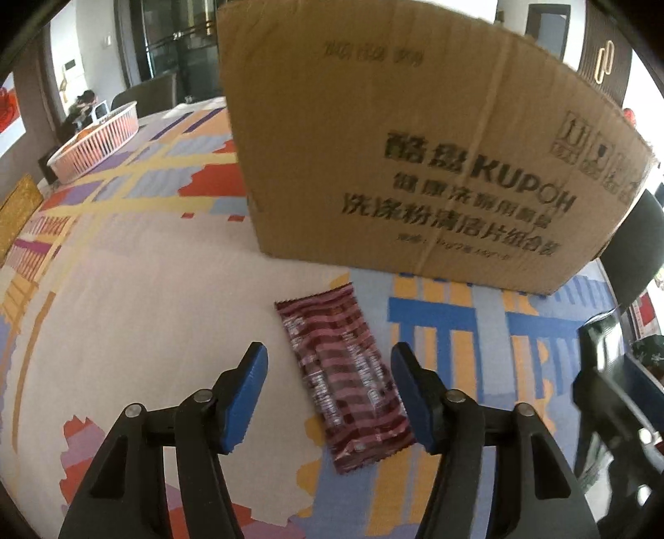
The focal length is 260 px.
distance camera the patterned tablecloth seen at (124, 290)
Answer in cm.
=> 15.1 centimetres.
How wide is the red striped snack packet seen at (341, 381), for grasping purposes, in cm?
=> 4.1 centimetres.
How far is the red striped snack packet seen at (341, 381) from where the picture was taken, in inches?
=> 4.6 inches.
